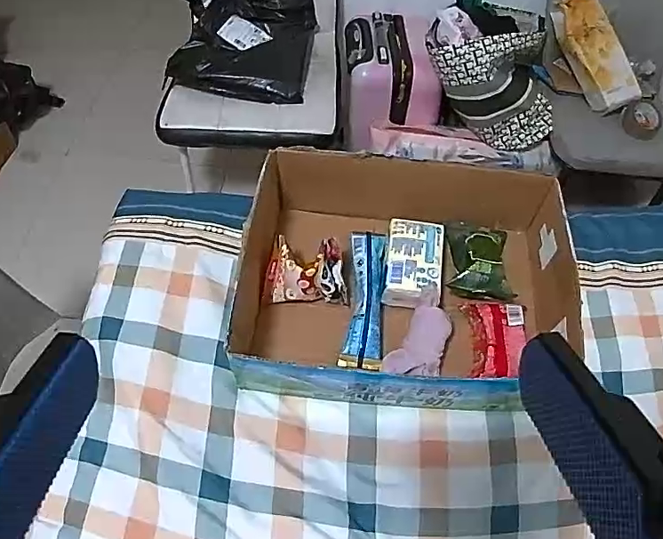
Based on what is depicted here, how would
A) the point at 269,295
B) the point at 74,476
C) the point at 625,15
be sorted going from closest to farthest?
the point at 74,476
the point at 269,295
the point at 625,15

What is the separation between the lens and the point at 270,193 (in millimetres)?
585

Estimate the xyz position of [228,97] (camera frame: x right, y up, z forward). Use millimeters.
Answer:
(-233, 387, 1182)

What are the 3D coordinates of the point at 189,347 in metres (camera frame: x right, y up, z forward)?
(-0.146, -0.084, 0.555)

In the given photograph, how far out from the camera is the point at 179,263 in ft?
2.00

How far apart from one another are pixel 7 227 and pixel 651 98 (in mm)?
1869

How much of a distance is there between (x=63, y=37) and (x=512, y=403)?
224.7cm

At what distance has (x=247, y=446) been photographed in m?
0.50

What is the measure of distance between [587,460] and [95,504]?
19.77 inches

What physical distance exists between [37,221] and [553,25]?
155.3 cm

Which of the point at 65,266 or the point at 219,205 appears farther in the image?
the point at 65,266

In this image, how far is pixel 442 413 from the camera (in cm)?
53.1

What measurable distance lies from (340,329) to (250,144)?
2.280 feet

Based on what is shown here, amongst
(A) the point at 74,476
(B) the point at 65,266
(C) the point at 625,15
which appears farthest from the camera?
(B) the point at 65,266

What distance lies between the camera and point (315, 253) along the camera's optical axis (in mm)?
626

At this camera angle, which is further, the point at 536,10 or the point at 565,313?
the point at 536,10

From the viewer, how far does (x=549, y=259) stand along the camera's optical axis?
56.7 cm

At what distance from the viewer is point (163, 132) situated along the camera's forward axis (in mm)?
1150

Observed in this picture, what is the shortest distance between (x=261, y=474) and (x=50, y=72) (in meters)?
1.96

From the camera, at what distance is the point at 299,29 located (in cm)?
123.7

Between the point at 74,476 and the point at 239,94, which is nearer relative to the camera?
the point at 74,476

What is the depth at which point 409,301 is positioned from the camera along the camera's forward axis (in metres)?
0.57

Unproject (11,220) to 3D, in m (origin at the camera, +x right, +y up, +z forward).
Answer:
(-0.984, 0.120, 1.476)
